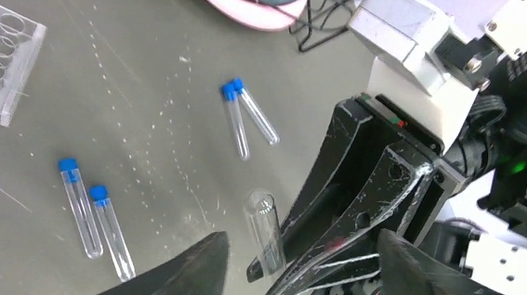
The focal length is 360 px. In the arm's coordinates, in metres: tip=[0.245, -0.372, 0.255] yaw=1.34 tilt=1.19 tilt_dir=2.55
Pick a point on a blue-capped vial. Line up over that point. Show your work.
Blue-capped vial: at (78, 199)
Where the gripper would land: (132, 250)
Offset right in the picture ≈ -0.047 m
Offset up in the picture ≈ 0.041 m
Picture right, in the arm's axes = (cos(yaw), sin(yaw)) = (cos(1.34), sin(1.34)) = (0.229, 0.973)
Picture up, in the arm's axes = (-sin(yaw), cos(yaw)) = (-0.973, 0.229)
Move = offset right * picture right + offset up * picture up = -0.047 * (0.229, 0.973) + 0.041 * (-0.973, 0.229) = (-0.051, -0.036) m
Goal = tip + move = (0.245, -0.372) + (-0.051, -0.036) = (0.194, -0.408) m
Distance to move = sqrt((-0.051)^2 + (-0.036)^2) = 0.062 m
Already lined up (within 0.02 m)? 0.062 >= 0.02, so no
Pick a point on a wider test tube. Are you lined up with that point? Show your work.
Wider test tube: at (274, 252)
Where the gripper would land: (132, 250)
Offset right in the picture ≈ 0.028 m
Offset up in the picture ≈ -0.004 m
Picture right, in the arm's axes = (cos(yaw), sin(yaw)) = (cos(1.34), sin(1.34)) = (0.229, 0.973)
Picture up, in the arm's axes = (-sin(yaw), cos(yaw)) = (-0.973, 0.229)
Move = offset right * picture right + offset up * picture up = 0.028 * (0.229, 0.973) + (-0.004) * (-0.973, 0.229) = (0.010, 0.026) m
Goal = tip + move = (0.245, -0.372) + (0.010, 0.026) = (0.255, -0.346) m
Distance to move = sqrt(0.010^2 + 0.026^2) = 0.028 m
Lined up (within 0.02 m)? 0.028 >= 0.02, so no
